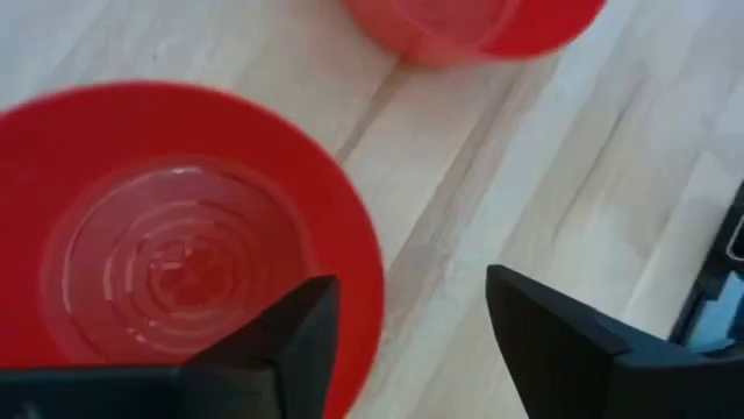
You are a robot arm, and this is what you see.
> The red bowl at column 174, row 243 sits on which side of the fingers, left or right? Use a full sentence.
The lateral correction needed for the red bowl at column 174, row 243 is to the left.
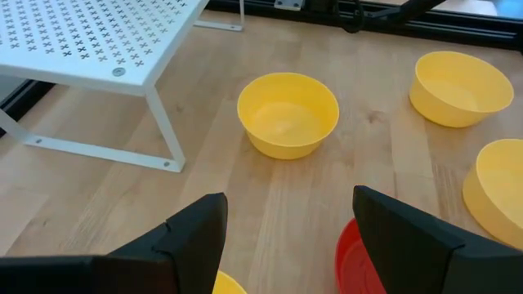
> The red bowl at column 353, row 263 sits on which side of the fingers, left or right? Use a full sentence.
The lateral correction needed for the red bowl at column 353, row 263 is to the right.
